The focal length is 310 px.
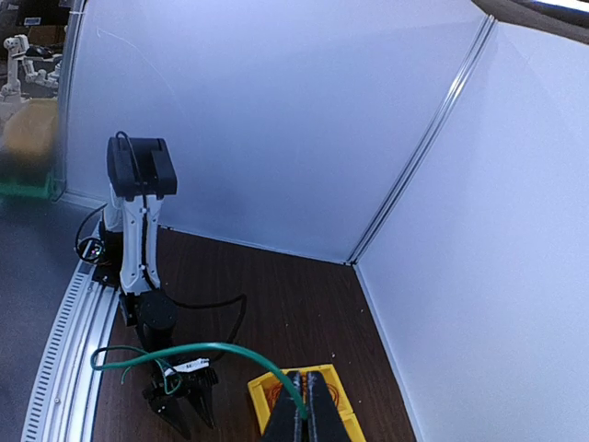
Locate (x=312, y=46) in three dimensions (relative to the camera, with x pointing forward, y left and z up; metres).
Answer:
(0.678, -0.032, 0.417)

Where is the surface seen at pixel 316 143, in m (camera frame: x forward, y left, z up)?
(0.841, -0.047, 0.208)

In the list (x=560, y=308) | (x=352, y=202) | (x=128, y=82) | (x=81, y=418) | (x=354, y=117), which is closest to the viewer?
(x=81, y=418)

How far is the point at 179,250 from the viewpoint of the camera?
81.1 centimetres

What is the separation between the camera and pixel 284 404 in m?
0.07

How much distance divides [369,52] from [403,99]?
0.566 ft

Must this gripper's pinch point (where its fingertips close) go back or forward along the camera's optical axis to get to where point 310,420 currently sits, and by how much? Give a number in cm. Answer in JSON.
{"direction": "back", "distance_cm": 2.5}

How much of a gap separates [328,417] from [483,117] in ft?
2.78

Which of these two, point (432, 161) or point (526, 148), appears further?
point (432, 161)

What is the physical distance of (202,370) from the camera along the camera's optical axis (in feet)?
1.21

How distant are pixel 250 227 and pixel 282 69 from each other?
49.0 centimetres

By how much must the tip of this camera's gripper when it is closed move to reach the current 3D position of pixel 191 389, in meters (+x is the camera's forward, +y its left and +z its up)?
(0.331, 0.171, -0.215)

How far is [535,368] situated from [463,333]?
0.21 meters

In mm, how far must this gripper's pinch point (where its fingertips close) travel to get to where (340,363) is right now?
709

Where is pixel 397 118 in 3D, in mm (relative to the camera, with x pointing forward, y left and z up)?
(831, -280, 287)

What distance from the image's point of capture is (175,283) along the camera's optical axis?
28.36 inches

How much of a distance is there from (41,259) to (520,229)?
109.2 centimetres

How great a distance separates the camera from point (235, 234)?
982 mm

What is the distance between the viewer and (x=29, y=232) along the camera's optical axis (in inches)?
23.62

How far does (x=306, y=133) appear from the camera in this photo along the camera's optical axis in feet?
2.69

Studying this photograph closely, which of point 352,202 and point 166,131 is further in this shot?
point 352,202

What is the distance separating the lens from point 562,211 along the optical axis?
0.46m

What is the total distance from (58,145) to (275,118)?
2.032 ft

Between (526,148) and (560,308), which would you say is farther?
(526,148)

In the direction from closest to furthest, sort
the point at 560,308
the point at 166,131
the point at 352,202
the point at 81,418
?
1. the point at 81,418
2. the point at 560,308
3. the point at 166,131
4. the point at 352,202

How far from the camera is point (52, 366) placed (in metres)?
0.42

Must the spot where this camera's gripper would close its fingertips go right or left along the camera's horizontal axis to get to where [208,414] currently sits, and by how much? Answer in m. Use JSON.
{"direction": "left", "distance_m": 0.142}
